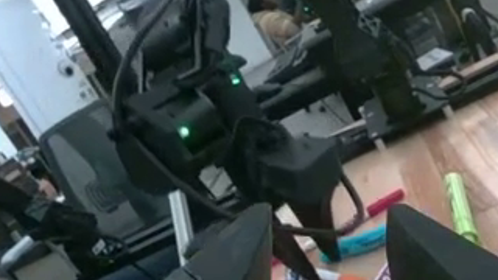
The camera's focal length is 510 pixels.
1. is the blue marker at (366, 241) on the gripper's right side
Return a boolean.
True
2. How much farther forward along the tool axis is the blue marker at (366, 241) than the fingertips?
Approx. 33.4 centimetres
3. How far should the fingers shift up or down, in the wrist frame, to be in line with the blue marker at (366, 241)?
21.8 centimetres down
